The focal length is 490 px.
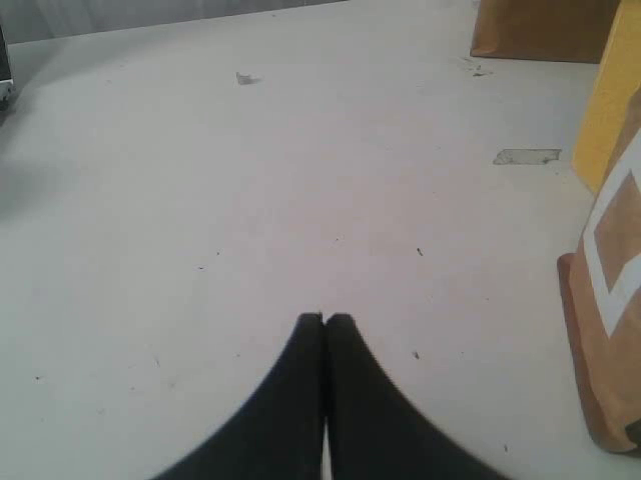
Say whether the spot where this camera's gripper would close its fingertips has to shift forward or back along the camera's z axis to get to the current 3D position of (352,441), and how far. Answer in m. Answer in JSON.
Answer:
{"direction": "back", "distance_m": 0.052}

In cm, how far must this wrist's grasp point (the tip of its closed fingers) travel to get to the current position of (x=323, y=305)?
17.8

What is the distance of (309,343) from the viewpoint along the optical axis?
9.9 cm

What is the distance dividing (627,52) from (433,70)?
230 mm

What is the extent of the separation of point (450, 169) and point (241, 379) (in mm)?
230

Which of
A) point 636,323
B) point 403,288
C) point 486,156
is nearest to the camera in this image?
point 636,323

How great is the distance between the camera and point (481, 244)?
0.328m

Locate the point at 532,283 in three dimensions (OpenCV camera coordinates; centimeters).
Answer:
(12.9, 4.0, 30.1)

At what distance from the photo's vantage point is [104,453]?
0.238m

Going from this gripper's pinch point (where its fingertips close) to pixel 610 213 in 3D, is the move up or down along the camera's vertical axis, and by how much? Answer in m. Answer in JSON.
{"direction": "up", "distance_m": 0.034}

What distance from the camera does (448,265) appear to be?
31.5cm

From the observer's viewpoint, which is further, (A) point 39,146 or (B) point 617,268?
(A) point 39,146

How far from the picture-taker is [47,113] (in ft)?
1.608

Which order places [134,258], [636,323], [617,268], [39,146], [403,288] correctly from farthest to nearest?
1. [39,146]
2. [134,258]
3. [403,288]
4. [617,268]
5. [636,323]

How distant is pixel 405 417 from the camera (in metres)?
0.075

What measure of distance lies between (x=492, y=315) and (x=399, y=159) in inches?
6.38

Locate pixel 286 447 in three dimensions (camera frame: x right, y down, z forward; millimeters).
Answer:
(-4, 31, 66)

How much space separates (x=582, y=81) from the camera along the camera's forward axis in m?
0.480

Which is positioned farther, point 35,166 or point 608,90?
point 35,166

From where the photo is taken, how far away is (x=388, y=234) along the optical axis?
0.340m

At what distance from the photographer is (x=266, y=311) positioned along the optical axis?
0.296 m

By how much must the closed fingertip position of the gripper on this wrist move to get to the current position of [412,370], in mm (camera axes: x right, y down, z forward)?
(48, 49, 142)

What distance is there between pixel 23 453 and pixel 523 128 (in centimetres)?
41.6

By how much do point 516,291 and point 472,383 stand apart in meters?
0.072

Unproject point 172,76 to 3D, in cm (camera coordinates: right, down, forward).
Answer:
(-15.9, -15.4, 53.9)

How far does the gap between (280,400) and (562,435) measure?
0.208 meters

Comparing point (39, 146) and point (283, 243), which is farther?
point (39, 146)
